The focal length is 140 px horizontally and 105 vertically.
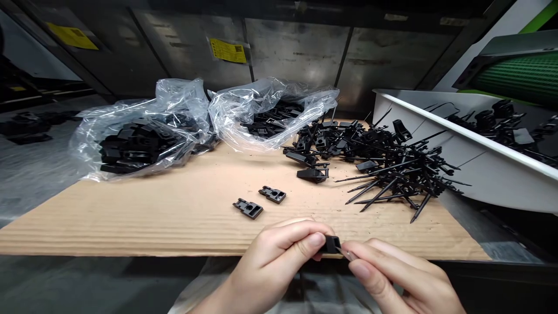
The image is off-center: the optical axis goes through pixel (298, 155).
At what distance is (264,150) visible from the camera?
9.63 inches

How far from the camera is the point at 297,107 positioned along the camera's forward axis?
1.330ft

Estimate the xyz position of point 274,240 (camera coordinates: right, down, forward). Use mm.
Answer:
(-19, 90, 111)

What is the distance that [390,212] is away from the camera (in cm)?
19.9

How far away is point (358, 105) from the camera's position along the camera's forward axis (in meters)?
0.541

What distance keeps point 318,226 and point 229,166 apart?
0.662ft

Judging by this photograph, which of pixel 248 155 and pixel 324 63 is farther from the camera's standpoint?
pixel 324 63

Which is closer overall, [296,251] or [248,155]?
[296,251]

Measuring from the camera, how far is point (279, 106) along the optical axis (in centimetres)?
40.7

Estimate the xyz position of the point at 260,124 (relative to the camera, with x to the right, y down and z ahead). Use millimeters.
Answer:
(-99, -112, 360)

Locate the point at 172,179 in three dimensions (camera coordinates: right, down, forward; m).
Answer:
(-0.202, 0.049, 0.221)

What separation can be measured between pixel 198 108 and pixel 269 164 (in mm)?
216

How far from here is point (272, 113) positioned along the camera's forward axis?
0.383 meters

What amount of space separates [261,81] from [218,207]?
1.147 ft

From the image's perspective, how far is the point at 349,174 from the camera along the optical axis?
255 millimetres

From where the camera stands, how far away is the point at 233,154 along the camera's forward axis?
0.281 meters

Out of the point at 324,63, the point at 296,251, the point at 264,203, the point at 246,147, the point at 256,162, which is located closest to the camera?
the point at 296,251

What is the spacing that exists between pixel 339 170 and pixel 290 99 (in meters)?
0.329

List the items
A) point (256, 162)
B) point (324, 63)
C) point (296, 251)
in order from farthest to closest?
point (324, 63) > point (256, 162) > point (296, 251)

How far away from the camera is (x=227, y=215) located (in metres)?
0.180

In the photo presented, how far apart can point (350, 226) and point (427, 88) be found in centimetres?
60.0

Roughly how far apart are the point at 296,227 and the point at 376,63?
21.94 inches

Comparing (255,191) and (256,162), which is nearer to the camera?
(255,191)
